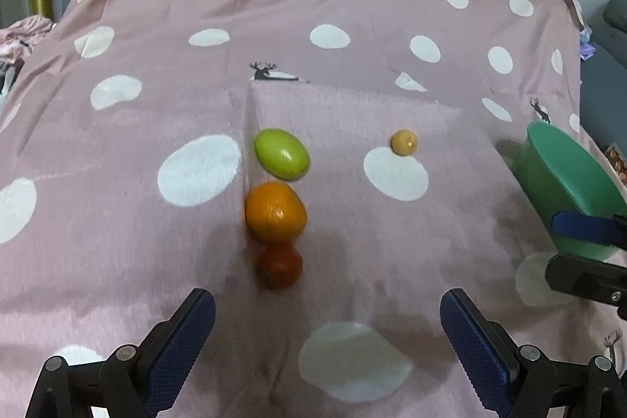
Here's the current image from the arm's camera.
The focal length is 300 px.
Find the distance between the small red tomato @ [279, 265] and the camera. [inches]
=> 6.9 in
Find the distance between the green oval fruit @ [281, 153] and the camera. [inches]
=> 9.0 in
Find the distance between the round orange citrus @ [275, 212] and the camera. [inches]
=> 7.1 in
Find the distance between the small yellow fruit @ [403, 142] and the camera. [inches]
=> 11.4 in
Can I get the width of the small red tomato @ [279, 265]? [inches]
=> 1.1 in
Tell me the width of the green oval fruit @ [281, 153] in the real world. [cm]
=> 5.1 cm
